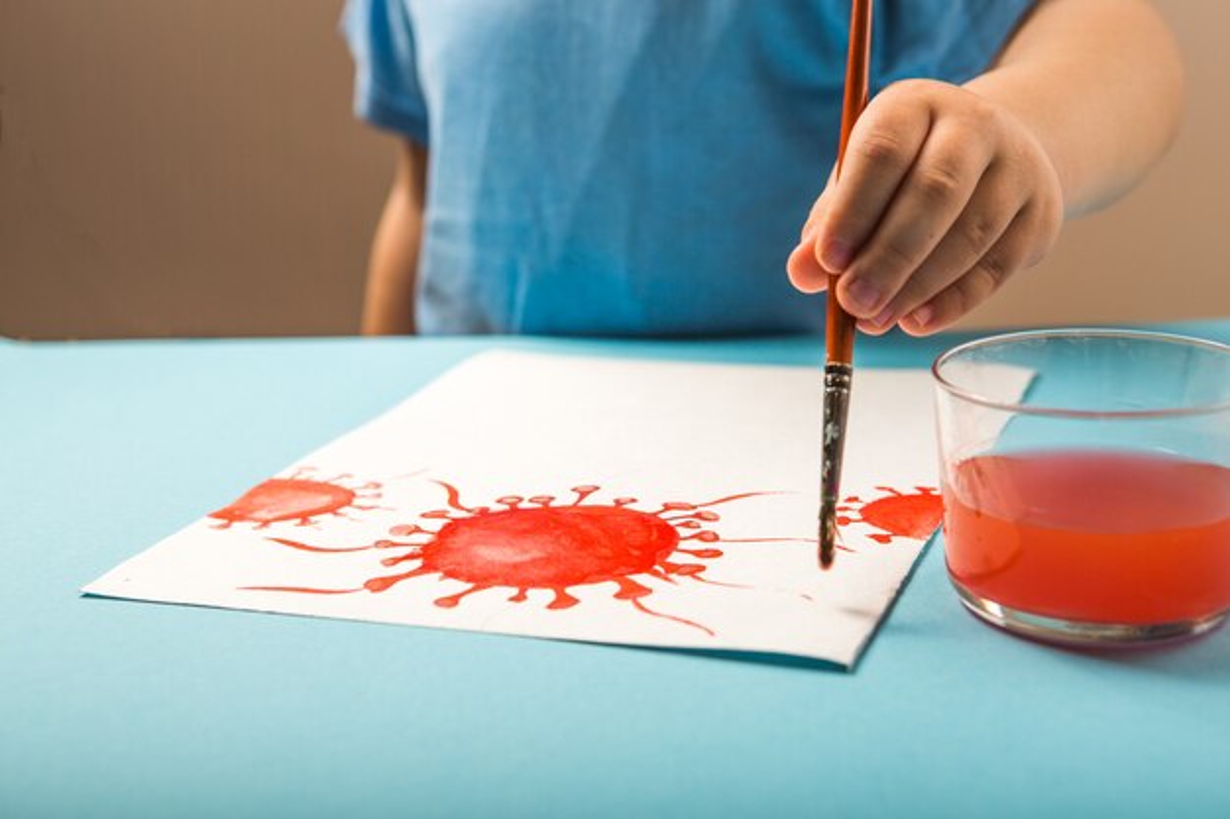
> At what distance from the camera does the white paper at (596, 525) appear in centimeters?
The estimated depth of the white paper at (596, 525) from the camera is 58.9 cm.
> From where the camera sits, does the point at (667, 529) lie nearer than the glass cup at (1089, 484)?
No.
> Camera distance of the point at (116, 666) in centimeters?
The point at (116, 666) appears at a camera distance of 51.3 cm.
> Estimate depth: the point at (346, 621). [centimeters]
In this image, the depth of the point at (346, 621) is roughly 53.1 cm.
